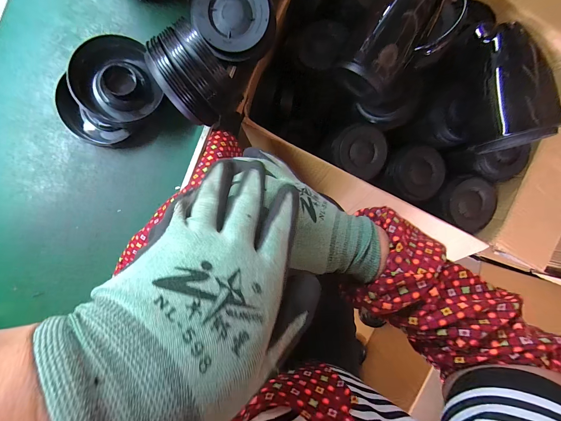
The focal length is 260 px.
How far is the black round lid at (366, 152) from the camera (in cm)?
56.3
